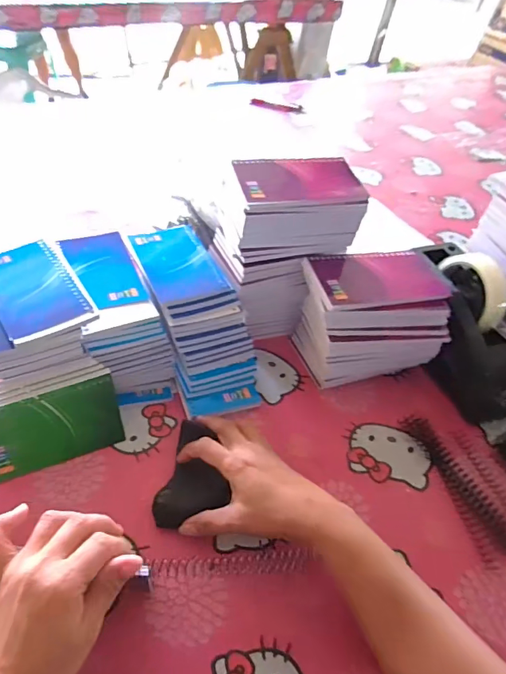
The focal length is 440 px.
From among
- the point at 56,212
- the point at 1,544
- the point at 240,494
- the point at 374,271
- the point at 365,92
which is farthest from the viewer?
the point at 365,92

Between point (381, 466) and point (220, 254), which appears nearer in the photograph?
point (381, 466)

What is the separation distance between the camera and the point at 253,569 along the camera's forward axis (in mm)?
374

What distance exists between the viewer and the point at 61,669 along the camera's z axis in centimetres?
23.7

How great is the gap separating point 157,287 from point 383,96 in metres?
1.069

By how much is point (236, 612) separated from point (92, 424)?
21.1 centimetres

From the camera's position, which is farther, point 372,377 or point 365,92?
point 365,92

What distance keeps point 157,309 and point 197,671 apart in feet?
1.048

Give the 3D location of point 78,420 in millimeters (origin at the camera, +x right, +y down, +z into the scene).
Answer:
(-171, 82, 405)

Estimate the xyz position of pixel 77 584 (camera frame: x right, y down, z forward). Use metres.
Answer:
(-0.108, 0.153, 0.249)

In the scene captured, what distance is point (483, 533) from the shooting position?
431mm

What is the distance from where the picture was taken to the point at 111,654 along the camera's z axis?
31.1 cm

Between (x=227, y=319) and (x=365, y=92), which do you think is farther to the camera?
(x=365, y=92)

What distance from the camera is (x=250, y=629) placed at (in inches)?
13.58

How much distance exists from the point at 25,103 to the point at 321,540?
7.686ft

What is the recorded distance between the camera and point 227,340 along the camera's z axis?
0.487 metres

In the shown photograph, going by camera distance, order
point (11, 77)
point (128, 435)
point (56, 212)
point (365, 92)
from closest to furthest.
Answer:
point (128, 435) < point (56, 212) < point (365, 92) < point (11, 77)

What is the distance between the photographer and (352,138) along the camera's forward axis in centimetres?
106.2

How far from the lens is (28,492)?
383 millimetres

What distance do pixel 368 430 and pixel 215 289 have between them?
0.739ft

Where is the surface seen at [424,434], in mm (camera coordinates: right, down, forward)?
(176, 106, 495)

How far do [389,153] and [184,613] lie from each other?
964 mm

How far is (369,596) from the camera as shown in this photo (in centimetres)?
32.0
